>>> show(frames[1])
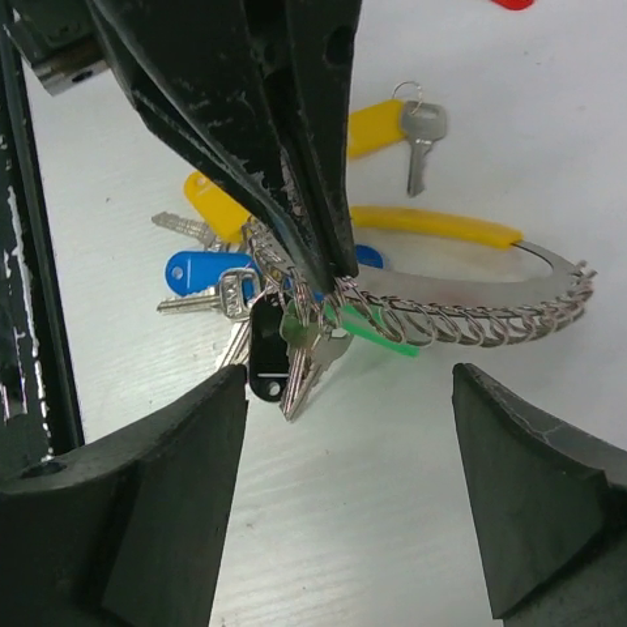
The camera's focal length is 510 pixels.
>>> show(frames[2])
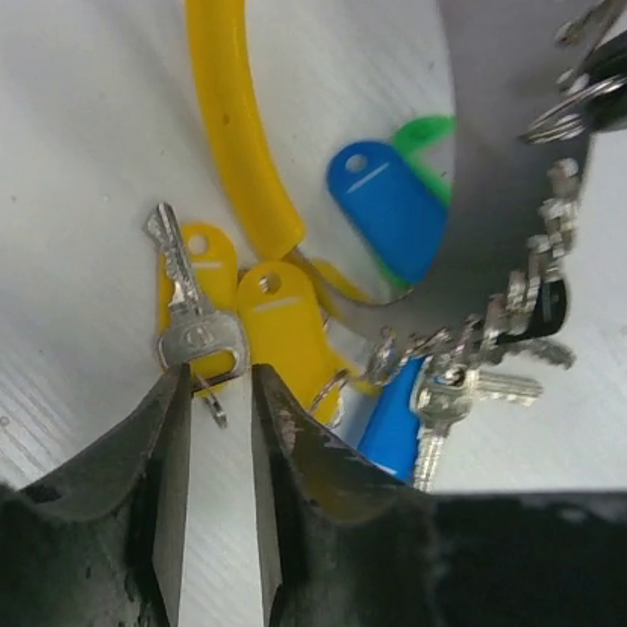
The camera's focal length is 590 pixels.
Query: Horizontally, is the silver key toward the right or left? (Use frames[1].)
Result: right
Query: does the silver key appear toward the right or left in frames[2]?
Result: left
